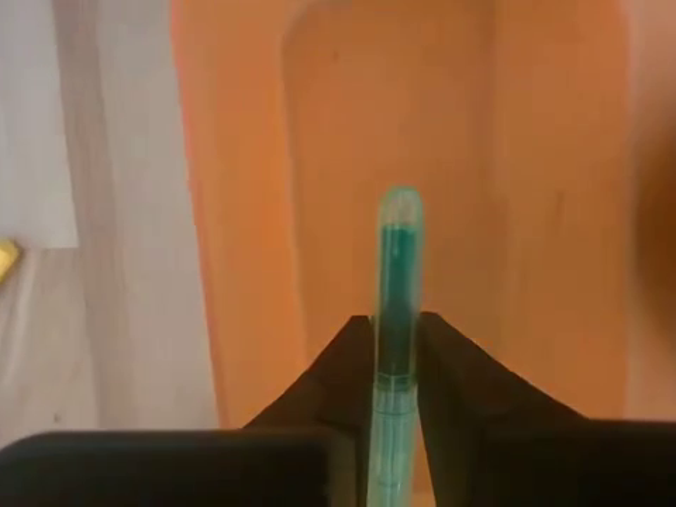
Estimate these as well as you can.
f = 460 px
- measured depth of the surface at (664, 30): 0.135 metres
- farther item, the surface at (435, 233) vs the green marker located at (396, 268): the surface at (435, 233)
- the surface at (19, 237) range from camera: 0.156 metres
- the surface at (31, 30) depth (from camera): 0.147 metres
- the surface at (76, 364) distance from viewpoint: 0.161 metres
